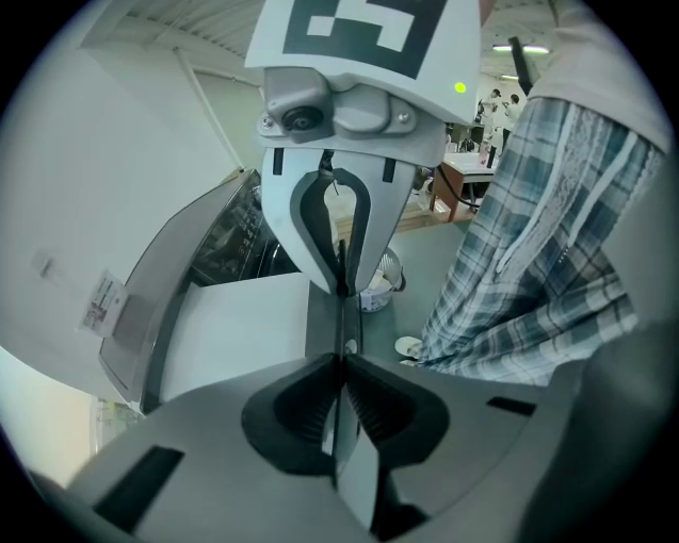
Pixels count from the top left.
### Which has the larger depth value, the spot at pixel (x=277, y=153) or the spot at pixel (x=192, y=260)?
the spot at pixel (x=192, y=260)

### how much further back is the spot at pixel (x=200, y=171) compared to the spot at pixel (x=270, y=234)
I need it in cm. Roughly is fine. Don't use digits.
sixty-three centimetres

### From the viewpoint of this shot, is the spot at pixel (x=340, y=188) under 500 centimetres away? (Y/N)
Y

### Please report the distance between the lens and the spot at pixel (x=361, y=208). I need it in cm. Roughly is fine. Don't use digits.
ten centimetres

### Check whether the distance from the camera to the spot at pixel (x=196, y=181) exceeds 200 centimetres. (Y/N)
N

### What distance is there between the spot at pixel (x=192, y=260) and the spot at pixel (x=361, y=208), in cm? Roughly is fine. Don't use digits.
twenty-five centimetres

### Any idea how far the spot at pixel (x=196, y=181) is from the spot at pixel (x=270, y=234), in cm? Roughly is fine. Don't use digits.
one hundred thirty-six centimetres

